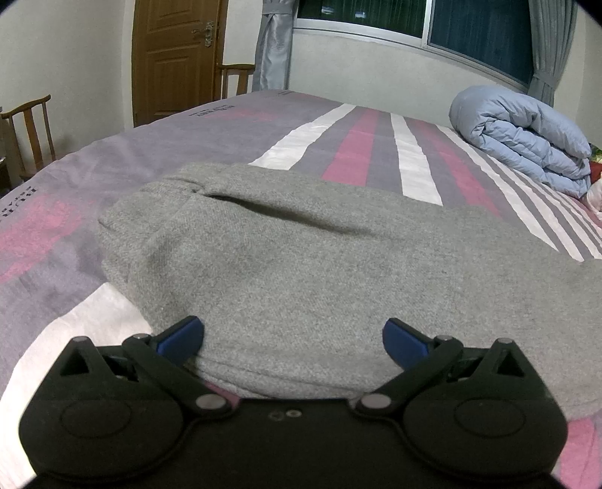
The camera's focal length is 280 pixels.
Between the grey pants located at x=301, y=263 and the striped bed located at x=75, y=211, the one closer to the camera is the grey pants.
The distance between the lens and the door located at x=177, y=56 is 55.6 inches.
In terms of distance to the camera, between point x=230, y=328 and point x=482, y=202 the larger belongs to point x=482, y=202.
The image puts point x=307, y=33 at a depth of 49.8 inches.
Of point x=452, y=82 and point x=151, y=108, the one with the larger depth is point x=151, y=108.
The camera sees point x=468, y=66 at a depth of 44.8 inches.
Seen from the camera, point x=350, y=98 lies at a depth of 56.6 inches.
